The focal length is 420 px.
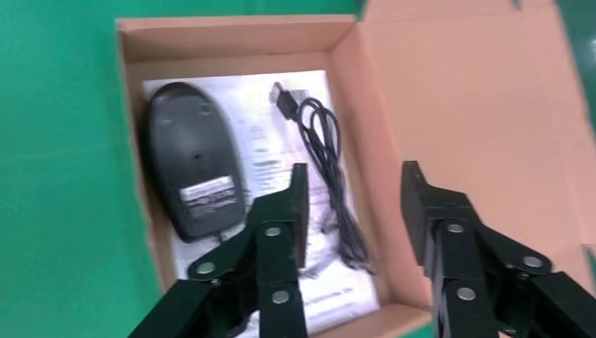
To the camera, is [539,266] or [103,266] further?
[103,266]

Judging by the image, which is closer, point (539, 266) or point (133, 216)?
point (539, 266)

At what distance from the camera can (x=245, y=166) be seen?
12.83 inches

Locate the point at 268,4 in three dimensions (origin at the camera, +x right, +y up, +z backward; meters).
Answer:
(-0.025, 0.145, -0.372)

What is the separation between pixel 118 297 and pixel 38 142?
11.4 centimetres

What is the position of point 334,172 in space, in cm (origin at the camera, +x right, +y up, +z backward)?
(3.0, -0.3, -33.8)

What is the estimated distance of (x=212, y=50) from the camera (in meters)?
0.319

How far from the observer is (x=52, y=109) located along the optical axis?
0.294 meters

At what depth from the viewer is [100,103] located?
30.6cm

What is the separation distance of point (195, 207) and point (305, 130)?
107 millimetres

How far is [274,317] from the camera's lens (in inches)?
3.71

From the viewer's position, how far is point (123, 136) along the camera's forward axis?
0.307 meters

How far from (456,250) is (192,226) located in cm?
21.3

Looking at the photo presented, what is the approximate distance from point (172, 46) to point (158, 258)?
14.7 cm

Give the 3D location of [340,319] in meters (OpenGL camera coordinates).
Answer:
(0.035, -0.120, -0.333)

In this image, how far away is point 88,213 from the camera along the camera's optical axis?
0.288m

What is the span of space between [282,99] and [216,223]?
112mm

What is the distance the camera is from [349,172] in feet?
1.178

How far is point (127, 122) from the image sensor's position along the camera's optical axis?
0.291m
